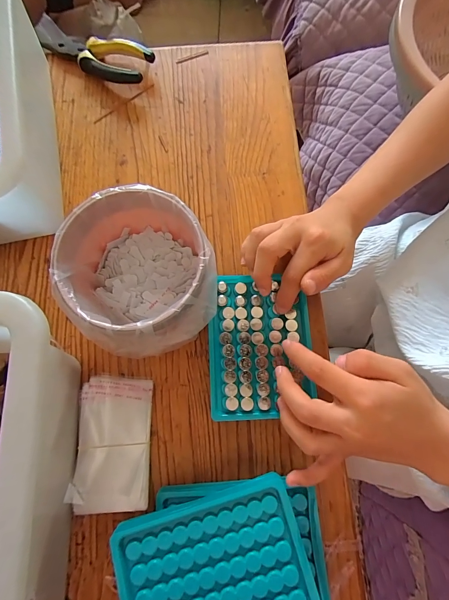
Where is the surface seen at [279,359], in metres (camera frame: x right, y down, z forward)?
(0.050, 0.054, 0.271)

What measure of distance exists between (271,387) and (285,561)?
12.2cm

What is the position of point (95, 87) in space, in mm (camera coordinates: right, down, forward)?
(-156, -256, 360)

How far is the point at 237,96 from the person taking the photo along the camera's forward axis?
357mm

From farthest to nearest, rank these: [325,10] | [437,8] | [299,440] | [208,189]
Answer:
[325,10]
[437,8]
[208,189]
[299,440]

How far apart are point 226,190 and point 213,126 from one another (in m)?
0.086

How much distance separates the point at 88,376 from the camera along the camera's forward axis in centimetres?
28.0

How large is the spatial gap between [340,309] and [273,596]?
0.264 metres

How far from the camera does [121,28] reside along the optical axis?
943mm

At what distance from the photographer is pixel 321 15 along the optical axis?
0.544m

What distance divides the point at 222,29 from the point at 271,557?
1.529 meters

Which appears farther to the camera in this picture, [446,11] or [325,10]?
[325,10]

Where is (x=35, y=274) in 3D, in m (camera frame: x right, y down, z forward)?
(-0.193, -0.026, 0.304)

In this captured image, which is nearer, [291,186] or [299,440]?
[299,440]

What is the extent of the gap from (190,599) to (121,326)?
0.196 metres

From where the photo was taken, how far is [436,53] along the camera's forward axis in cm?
45.1

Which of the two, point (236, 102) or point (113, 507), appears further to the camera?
point (236, 102)

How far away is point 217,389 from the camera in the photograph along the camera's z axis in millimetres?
270

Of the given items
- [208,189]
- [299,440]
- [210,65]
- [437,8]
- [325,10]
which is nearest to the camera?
[299,440]

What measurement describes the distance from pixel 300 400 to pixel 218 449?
10.6 cm

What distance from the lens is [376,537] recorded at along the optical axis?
0.445 meters

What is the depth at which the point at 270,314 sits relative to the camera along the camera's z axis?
0.286m

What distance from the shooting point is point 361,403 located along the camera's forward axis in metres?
0.203
